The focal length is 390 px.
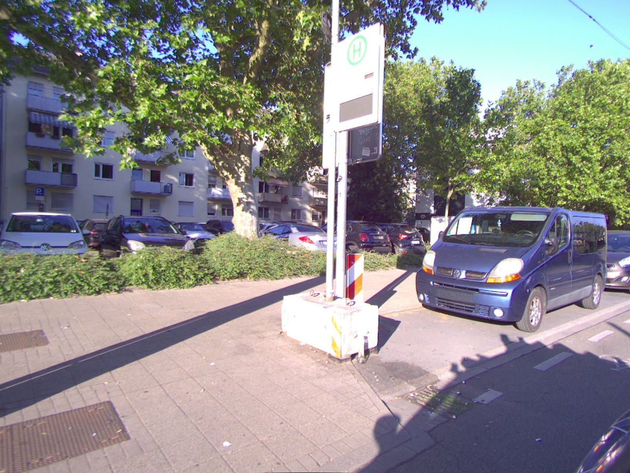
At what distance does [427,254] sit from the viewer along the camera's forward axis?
698 cm

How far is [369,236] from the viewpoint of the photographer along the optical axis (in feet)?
46.7

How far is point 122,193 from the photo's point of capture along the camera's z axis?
3494 cm

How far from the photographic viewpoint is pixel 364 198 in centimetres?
3490

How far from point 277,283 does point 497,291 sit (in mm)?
4461

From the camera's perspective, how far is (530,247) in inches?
235

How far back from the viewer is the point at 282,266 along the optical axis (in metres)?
9.70

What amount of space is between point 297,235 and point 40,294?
7.70 metres

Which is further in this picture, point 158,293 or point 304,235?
point 304,235

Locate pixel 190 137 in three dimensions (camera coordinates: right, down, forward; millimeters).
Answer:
(-2563, -1951, 7978)

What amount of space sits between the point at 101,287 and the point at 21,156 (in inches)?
1223

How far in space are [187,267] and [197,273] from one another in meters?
0.25

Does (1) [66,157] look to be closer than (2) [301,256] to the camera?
No

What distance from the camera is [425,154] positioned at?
60.5 feet

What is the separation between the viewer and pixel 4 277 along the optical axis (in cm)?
601

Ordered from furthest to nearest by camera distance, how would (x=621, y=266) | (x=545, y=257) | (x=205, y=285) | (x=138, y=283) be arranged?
(x=621, y=266), (x=205, y=285), (x=138, y=283), (x=545, y=257)

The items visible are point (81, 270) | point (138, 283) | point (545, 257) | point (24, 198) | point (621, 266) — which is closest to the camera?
point (545, 257)

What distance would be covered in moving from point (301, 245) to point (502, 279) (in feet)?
20.6

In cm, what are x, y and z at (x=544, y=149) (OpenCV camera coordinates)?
(1667, -610, 2858)

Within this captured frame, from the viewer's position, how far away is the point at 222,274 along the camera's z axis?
847 centimetres

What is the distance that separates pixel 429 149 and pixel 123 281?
13796 mm

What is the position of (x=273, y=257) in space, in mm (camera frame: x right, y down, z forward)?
(-1020, 511, 9588)

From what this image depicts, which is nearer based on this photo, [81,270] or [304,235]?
[81,270]
